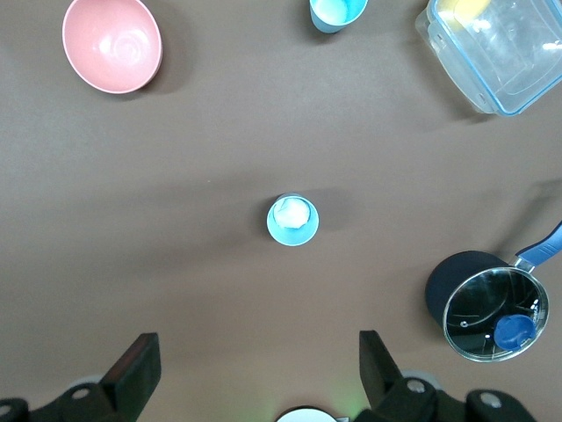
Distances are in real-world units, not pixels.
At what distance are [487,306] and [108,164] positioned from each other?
0.690 meters

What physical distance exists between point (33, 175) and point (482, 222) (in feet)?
2.538

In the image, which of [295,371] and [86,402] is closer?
[86,402]

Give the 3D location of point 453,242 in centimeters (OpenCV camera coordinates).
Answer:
(30.4, 5.3, 60.2)

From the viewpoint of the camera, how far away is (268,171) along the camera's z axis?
0.568m

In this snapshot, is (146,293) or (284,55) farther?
(146,293)

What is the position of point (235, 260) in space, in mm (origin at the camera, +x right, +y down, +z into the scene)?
(-84, 86, 606)

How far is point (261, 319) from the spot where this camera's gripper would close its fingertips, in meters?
0.493

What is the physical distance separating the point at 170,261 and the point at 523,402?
0.759 meters

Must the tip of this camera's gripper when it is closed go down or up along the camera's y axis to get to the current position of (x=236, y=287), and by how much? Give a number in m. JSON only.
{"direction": "down", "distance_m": 0.076}

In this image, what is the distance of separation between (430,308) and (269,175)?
374 mm

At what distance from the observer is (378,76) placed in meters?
0.533

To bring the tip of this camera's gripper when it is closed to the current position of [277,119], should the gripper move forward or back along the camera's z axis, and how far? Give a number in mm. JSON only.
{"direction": "forward", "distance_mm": 383}

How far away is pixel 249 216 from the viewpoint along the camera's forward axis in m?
0.587

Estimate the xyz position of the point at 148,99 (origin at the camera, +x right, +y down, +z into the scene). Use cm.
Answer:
(-21.3, -17.9, 53.7)

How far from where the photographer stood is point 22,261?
601 millimetres

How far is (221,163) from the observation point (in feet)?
1.849

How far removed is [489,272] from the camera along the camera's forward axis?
0.531 m

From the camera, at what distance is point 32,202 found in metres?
0.575

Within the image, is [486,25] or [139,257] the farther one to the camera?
[139,257]

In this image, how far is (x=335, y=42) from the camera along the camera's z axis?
520 mm

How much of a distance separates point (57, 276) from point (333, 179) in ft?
1.713

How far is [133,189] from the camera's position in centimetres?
57.2

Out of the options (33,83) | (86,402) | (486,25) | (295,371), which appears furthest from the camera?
(295,371)

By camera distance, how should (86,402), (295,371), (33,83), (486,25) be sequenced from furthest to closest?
(295,371), (33,83), (486,25), (86,402)

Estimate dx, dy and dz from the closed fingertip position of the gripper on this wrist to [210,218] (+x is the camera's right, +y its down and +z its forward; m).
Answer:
(-0.115, -0.049, 0.422)

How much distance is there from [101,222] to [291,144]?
353 mm
